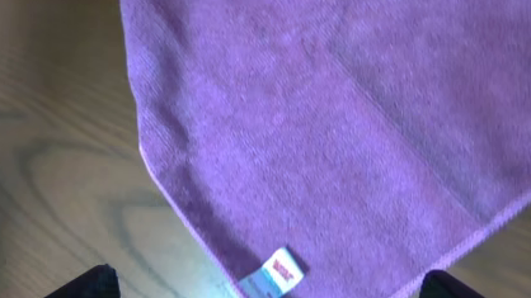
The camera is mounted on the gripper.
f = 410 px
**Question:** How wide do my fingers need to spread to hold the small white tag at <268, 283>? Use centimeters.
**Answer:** 1.9 cm

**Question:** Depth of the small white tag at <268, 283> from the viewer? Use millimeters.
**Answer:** 248 mm

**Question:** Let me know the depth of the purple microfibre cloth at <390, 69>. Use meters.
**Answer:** 0.231 m

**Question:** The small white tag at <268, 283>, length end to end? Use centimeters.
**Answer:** 3.6 cm

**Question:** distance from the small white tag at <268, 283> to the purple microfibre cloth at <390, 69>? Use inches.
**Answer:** 5.7 in

